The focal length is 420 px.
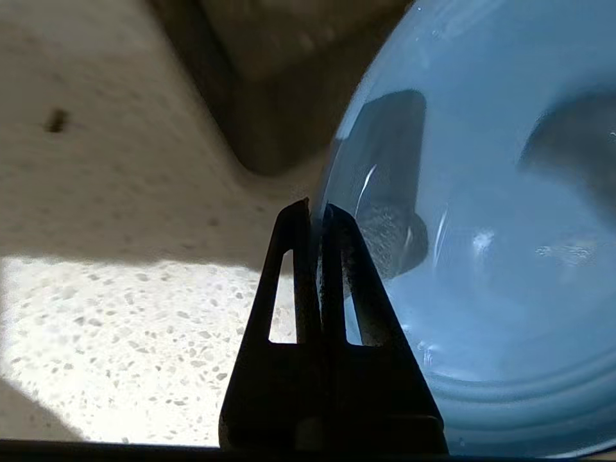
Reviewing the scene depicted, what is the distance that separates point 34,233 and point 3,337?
0.045 m

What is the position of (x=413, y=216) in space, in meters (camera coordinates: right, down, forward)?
(0.036, -0.005, 0.149)

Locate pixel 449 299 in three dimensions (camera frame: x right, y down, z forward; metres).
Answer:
(0.055, 0.027, 0.168)

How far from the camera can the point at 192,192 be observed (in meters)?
0.140

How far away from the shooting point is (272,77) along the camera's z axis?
0.148m

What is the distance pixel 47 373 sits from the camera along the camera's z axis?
154 mm

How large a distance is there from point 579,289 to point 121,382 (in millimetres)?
191

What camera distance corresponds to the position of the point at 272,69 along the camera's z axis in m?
0.148

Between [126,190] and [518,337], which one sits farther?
[518,337]

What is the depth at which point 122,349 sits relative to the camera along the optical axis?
0.157m

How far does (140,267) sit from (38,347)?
0.052m

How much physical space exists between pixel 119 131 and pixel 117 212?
0.090 ft

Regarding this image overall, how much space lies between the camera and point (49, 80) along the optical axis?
0.117 meters

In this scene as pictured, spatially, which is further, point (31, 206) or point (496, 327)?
point (496, 327)

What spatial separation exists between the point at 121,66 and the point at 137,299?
8.1 cm

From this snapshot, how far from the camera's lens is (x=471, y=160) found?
143 mm

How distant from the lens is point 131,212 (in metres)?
0.138

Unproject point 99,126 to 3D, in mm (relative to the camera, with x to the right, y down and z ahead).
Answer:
(-65, -33, 125)

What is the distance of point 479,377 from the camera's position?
184 millimetres

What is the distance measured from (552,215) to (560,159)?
0.072 ft
